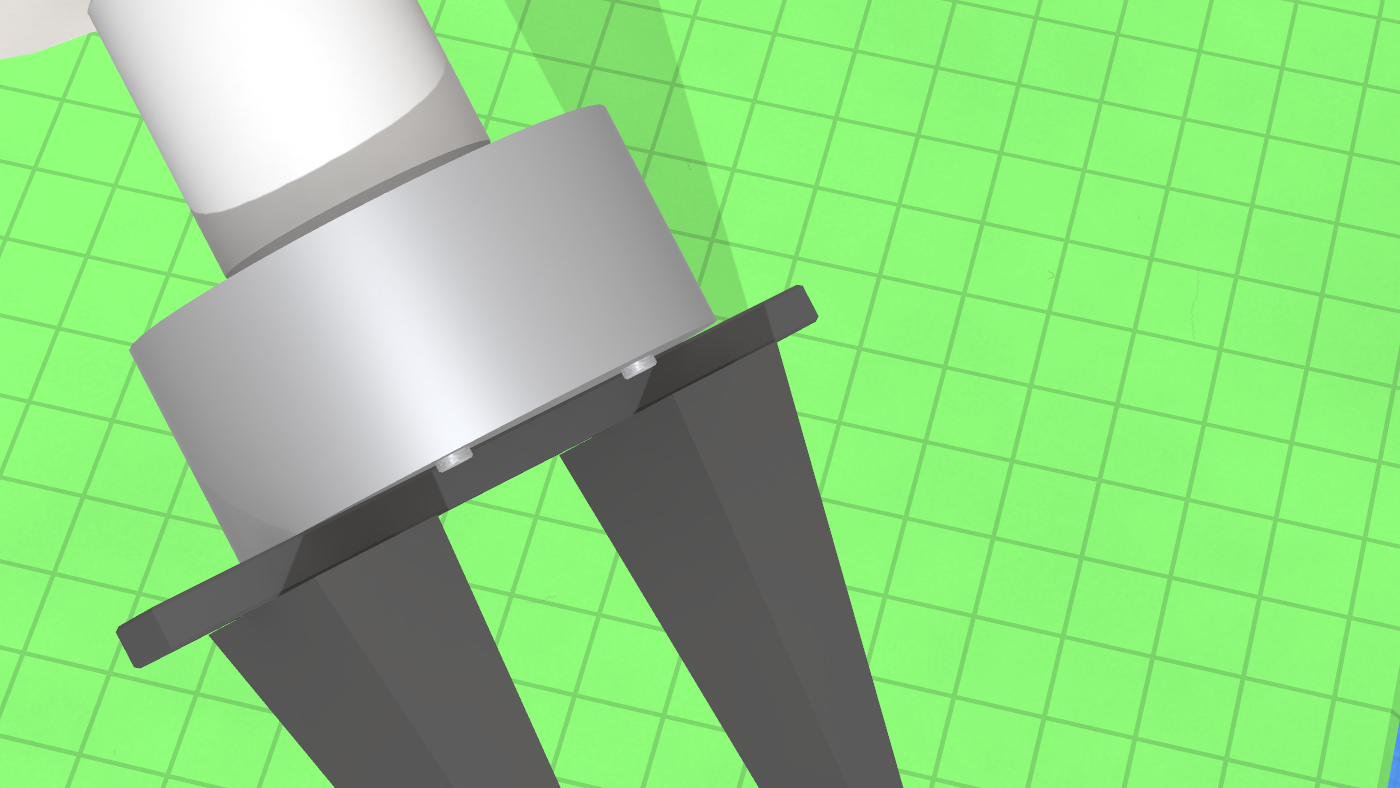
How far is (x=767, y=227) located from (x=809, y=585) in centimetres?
23.8

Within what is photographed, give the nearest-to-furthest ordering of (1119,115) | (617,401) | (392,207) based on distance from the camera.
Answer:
(392,207) < (617,401) < (1119,115)

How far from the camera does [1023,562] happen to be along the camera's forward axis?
2.307 ft

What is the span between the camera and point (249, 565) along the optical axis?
46.8 cm

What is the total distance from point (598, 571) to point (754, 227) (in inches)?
3.24

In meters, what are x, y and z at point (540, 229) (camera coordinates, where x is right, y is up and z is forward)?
(-0.020, 0.021, 0.471)

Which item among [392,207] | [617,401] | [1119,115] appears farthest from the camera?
[1119,115]

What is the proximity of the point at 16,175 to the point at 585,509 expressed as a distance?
139 millimetres

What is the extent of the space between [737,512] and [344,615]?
6.6 centimetres

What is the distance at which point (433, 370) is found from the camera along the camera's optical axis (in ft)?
1.523

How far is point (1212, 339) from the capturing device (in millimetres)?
727

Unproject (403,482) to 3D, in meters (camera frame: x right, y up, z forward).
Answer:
(-0.039, -0.012, 0.485)

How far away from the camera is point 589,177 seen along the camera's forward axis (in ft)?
1.574

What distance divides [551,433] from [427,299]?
0.042 meters

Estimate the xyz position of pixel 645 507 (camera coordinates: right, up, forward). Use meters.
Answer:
(-0.008, -0.016, 0.515)

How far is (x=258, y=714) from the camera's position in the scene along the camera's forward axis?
689 millimetres

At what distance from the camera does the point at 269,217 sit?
1.583 ft

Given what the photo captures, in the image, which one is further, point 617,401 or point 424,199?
point 617,401

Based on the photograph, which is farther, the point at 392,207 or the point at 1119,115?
the point at 1119,115

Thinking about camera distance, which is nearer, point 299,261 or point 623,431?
point 299,261

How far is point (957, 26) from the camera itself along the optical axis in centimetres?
76.4

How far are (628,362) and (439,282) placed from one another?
1.12 inches

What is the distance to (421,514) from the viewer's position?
0.485 meters
